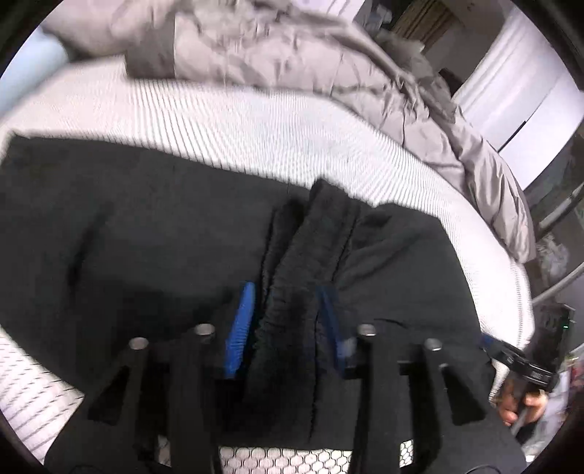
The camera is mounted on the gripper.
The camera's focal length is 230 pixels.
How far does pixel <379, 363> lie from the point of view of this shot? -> Somewhere near 6.2 centimetres.
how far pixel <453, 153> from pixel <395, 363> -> 75.6 centimetres or so.
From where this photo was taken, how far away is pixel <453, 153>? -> It's 54.3 centimetres away.
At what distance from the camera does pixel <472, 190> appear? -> Its depth is about 51.8 centimetres.
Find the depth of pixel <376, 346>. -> Approximately 7.0 centimetres.
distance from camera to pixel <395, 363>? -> 6.1 centimetres or so.
